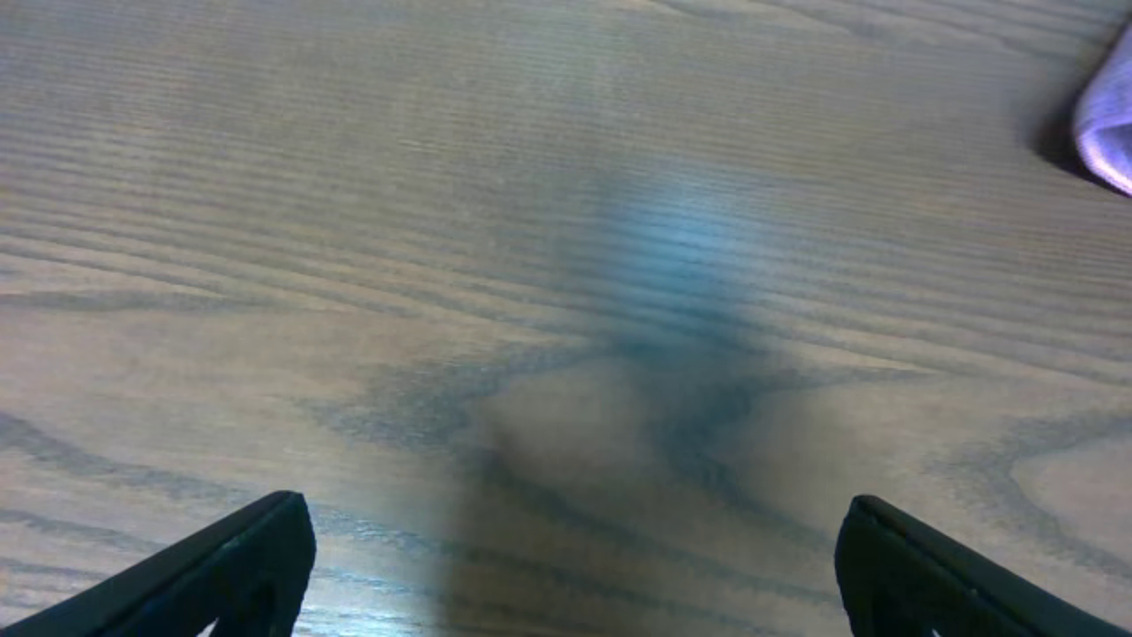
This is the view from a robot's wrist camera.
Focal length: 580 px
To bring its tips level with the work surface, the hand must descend 9.8 cm.
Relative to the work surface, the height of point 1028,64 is 0.0 cm.
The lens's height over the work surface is 19.9 cm.
